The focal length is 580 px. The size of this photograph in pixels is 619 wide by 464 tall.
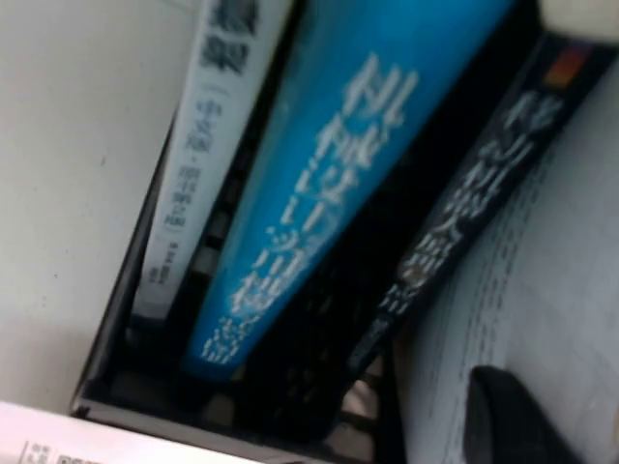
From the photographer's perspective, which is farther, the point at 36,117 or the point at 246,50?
the point at 36,117

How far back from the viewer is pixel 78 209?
0.305 m

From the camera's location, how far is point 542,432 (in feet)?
0.283

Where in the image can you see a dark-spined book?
(464, 222)

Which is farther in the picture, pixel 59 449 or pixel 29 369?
pixel 29 369

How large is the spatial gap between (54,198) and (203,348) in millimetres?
162

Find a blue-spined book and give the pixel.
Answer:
[329,193]

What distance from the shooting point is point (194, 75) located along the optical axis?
106 millimetres

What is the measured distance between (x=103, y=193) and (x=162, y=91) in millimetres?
79

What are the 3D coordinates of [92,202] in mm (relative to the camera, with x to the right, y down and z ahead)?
(-113, -22, 310)

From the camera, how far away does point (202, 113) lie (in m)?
0.116

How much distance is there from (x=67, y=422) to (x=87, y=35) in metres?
0.230

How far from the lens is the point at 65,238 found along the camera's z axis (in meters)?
0.297

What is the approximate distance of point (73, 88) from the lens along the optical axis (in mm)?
329

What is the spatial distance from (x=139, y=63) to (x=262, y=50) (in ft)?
0.926

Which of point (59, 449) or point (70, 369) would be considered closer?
point (59, 449)

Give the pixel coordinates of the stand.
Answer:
(319,388)

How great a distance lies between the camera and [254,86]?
107mm

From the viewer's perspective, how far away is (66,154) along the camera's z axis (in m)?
0.313

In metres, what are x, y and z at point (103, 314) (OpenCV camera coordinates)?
(-0.101, 0.035, 0.292)
